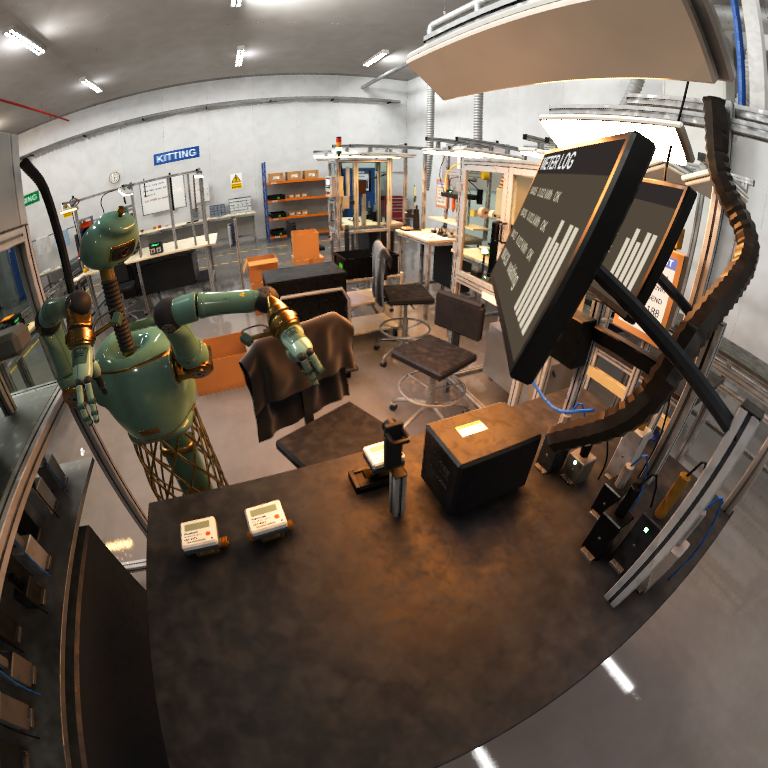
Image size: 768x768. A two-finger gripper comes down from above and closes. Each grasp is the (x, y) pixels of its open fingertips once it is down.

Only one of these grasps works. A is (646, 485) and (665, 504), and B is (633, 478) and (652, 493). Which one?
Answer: B

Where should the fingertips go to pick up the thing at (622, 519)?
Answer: [[632, 473], [650, 493]]

